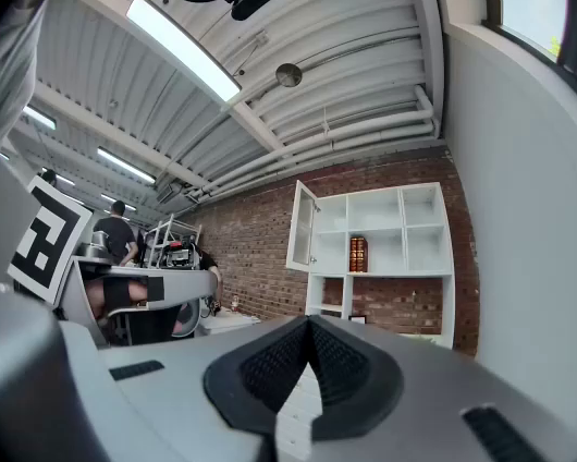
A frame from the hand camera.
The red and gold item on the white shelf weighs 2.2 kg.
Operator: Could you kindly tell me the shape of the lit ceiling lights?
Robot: Long and rectangular.
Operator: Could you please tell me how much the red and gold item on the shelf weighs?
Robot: It weighs 2.2 kg.
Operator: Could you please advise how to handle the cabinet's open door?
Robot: Hold its edge and swing it gently.
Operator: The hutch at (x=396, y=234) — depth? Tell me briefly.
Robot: 107cm or so.
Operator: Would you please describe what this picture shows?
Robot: A wide-angle view from a gripper shows a room with a brick wall, a white shelving cabinet with an open door, a corrugated ceiling with pipes and lights, and people working on the left.
